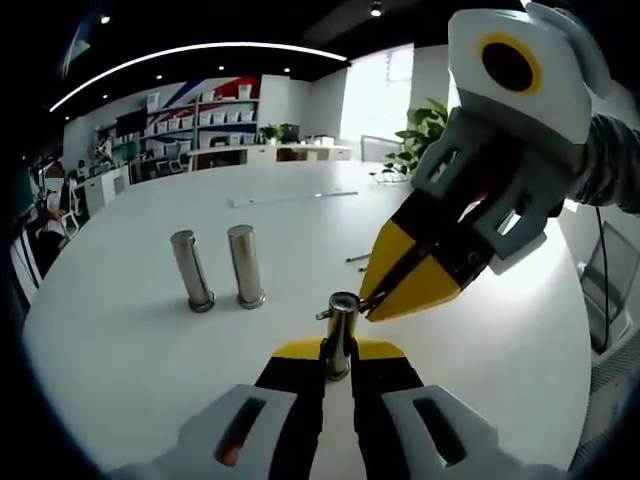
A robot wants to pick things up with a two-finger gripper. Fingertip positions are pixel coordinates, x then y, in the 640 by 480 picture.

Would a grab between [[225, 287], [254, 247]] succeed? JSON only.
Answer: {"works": true}

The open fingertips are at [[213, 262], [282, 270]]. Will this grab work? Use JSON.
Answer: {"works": true}

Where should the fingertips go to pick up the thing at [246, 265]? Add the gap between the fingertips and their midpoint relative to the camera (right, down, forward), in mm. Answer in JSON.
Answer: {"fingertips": [[219, 271], [271, 263]], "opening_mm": 42, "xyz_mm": [-66, 17, 149]}

